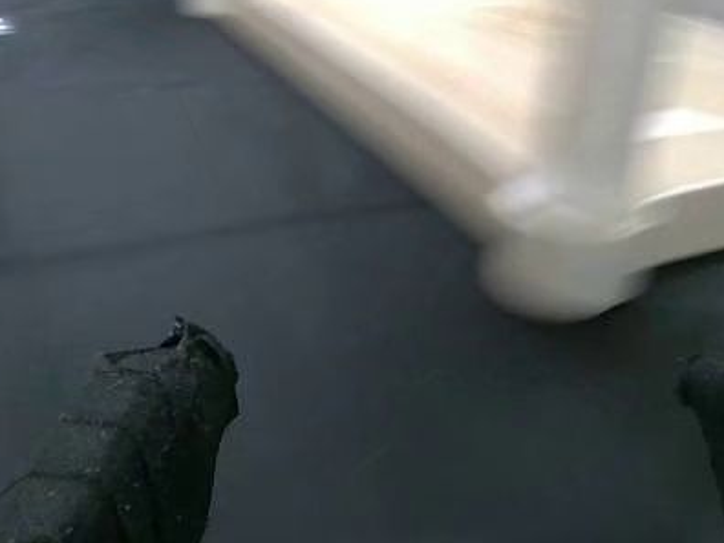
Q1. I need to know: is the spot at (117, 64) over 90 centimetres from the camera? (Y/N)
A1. N.

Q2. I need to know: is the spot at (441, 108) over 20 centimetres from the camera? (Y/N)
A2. Y.

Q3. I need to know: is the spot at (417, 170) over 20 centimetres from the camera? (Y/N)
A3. Y.

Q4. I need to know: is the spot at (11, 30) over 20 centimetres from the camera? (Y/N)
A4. Y.

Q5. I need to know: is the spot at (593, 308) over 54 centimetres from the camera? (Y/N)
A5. N.

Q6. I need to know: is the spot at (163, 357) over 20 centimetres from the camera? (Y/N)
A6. N.

